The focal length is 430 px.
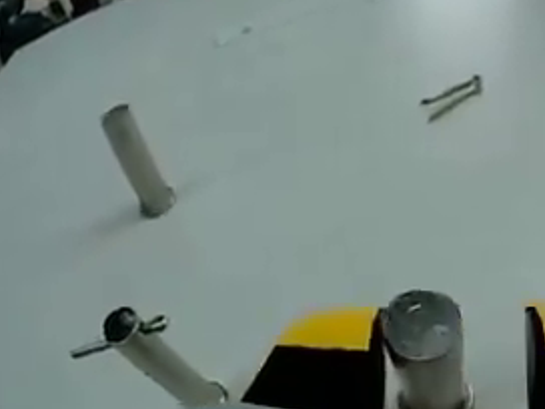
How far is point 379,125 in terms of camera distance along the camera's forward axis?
264 mm

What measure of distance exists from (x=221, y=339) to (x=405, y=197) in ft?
0.385

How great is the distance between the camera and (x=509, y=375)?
0.429 ft

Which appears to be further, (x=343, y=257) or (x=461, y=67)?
(x=461, y=67)

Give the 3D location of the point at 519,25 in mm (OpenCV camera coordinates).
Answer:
(226, -170, 324)

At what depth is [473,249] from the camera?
0.575 feet

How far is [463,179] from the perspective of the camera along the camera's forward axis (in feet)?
0.681

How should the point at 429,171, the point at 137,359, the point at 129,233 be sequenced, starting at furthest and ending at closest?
the point at 129,233 → the point at 429,171 → the point at 137,359

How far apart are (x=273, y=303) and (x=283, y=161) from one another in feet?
0.334

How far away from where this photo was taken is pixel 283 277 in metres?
0.200

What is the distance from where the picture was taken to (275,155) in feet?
0.888

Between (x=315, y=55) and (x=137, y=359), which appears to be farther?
(x=315, y=55)

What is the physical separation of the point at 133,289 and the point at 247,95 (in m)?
0.188

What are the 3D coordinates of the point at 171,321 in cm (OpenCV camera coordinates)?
(-5.3, 5.7, 20.1)

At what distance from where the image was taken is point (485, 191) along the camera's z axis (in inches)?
7.74

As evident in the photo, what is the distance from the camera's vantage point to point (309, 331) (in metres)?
0.101

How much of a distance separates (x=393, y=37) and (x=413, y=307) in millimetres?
330

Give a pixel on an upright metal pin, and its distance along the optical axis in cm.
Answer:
[425, 361], 9.0 cm
